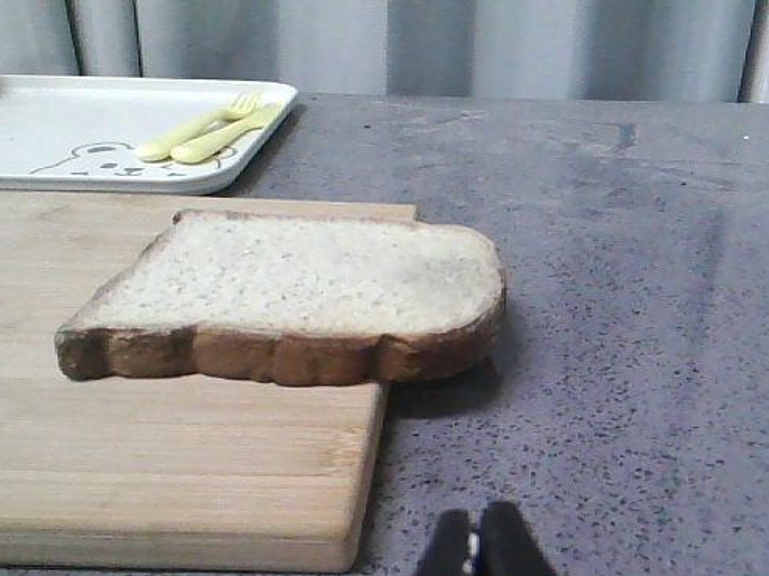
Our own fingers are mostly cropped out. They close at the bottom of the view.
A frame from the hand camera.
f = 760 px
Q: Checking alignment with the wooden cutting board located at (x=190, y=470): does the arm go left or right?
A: Relative to the gripper, the wooden cutting board located at (x=190, y=470) is on the left.
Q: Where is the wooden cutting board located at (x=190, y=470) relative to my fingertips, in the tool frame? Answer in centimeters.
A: In the end effector's frame, the offset from the fingertips to the wooden cutting board located at (x=190, y=470) is 8.0 cm to the left, 3.3 cm down and 8.8 cm forward.
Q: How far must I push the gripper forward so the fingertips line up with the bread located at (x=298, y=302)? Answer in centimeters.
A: The bread located at (x=298, y=302) lies ahead of the gripper tips, along the gripper axis, by 15.5 cm.
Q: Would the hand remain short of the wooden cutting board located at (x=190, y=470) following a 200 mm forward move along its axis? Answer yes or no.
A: No
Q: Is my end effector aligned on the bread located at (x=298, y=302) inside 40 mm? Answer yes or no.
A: No
